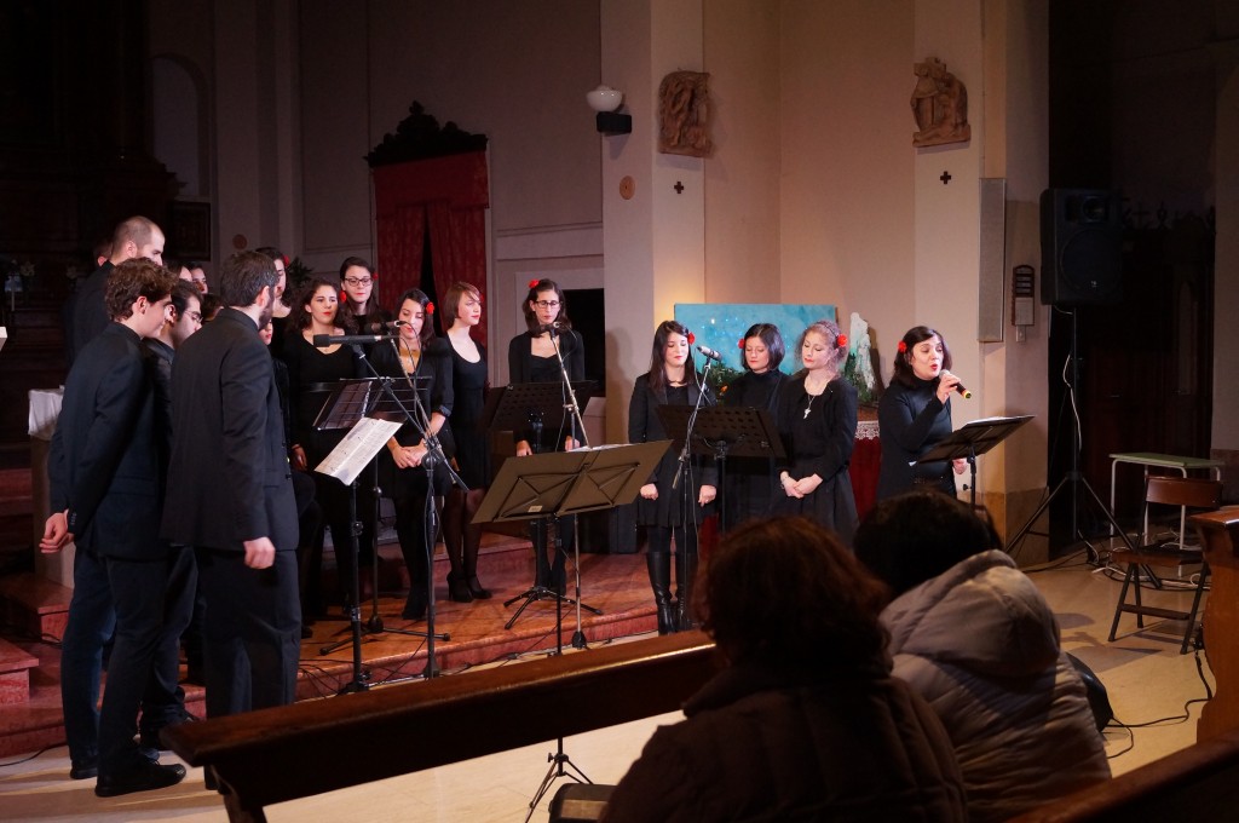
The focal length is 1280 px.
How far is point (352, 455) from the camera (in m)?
4.504
